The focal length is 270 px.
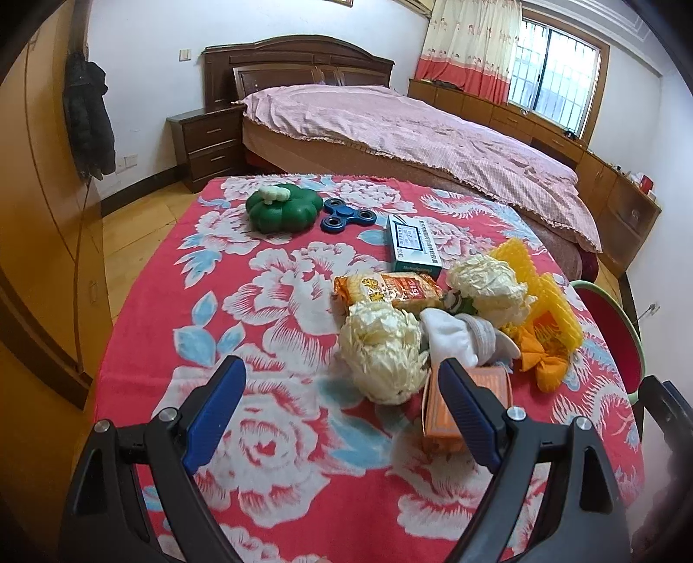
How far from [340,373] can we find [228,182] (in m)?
0.36

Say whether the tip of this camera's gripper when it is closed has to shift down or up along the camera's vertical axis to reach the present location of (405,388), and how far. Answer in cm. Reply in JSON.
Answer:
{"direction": "down", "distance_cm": 2.7}

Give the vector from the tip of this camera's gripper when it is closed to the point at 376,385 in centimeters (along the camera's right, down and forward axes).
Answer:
(2.0, 2.4, 2.1)

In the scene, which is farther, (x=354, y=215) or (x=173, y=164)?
(x=173, y=164)

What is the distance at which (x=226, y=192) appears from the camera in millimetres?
361

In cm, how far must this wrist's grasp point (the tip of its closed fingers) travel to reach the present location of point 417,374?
5.6

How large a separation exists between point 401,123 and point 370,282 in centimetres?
133.7

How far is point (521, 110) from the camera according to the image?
2.09 metres

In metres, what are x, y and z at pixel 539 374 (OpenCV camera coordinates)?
(0.168, 0.075, 0.173)

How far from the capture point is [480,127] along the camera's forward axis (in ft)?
5.68

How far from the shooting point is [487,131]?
1.63m

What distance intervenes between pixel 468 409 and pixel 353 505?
10.5cm

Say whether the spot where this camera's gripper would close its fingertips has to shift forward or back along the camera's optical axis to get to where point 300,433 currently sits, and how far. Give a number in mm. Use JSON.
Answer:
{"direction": "forward", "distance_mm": 20}

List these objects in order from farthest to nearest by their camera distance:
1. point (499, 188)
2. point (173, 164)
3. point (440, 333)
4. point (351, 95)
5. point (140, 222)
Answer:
point (351, 95) > point (173, 164) > point (140, 222) > point (499, 188) > point (440, 333)

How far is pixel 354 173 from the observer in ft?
3.32

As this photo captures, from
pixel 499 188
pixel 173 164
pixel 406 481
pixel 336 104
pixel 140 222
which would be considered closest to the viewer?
pixel 406 481

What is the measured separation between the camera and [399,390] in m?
0.15

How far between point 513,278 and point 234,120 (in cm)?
173.3

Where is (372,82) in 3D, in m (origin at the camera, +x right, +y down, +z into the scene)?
(0.301, -2.129, 2.165)

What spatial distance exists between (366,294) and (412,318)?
1.77 inches

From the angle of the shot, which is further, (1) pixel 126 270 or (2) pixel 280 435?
(1) pixel 126 270

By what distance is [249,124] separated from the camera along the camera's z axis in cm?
131.4

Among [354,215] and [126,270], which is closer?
[354,215]

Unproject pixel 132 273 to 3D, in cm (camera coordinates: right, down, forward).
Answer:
(-97.0, -5.8, 94.4)

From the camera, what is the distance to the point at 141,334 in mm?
181

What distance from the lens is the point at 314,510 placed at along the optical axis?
0.12 m

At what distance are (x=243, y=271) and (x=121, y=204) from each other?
1898 millimetres
